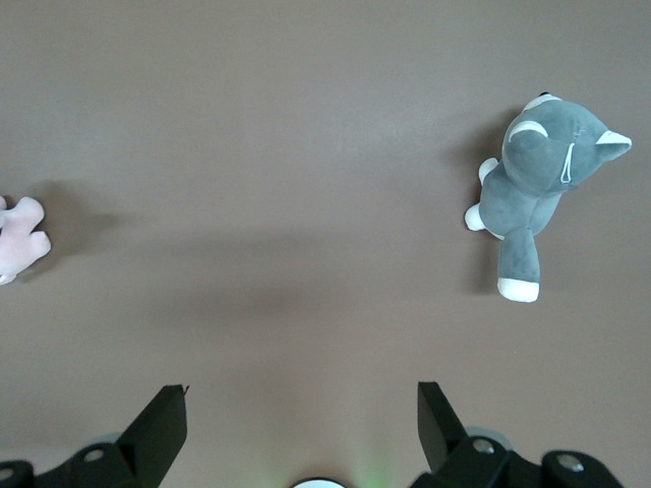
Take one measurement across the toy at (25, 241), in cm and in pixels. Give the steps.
Actual size ≈ 11.0 cm
Edge pixels: (25, 197), (25, 268)
Size in pixels = 268 - 197 = 71 px
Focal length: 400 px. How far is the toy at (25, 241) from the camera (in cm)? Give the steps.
Depth = focal length × actual size / size in pixels = 400 × 11.0 / 71 = 62.0 cm
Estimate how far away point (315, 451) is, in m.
0.695
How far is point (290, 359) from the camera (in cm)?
66.3
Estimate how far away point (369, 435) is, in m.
0.688
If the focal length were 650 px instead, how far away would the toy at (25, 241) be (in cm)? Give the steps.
Depth = focal length × actual size / size in pixels = 650 × 11.0 / 71 = 100.7 cm
